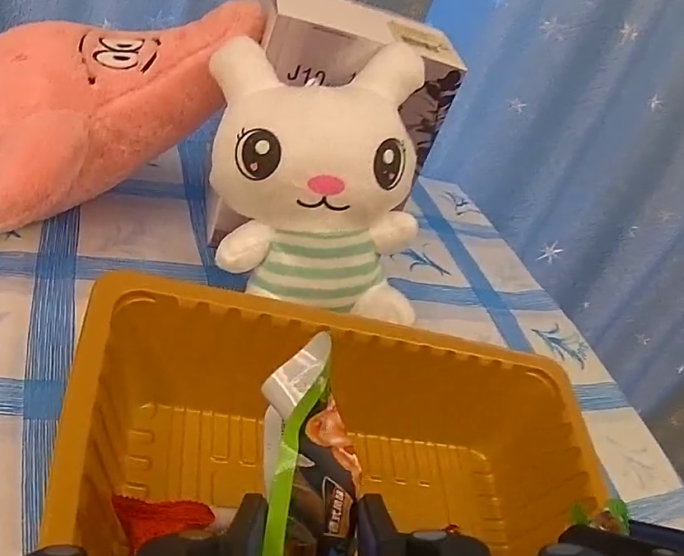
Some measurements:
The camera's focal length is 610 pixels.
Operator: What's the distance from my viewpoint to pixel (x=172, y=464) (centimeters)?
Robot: roughly 28.6 centimeters
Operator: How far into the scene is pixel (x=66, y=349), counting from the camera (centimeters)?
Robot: roughly 32.1 centimeters
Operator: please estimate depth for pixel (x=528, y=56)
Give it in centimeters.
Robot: roughly 62.7 centimeters
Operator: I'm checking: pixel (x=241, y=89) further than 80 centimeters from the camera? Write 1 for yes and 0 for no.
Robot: 0
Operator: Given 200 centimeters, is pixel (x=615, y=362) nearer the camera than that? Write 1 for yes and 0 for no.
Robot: 1
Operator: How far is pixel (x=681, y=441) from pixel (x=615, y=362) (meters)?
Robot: roughly 0.370 meters
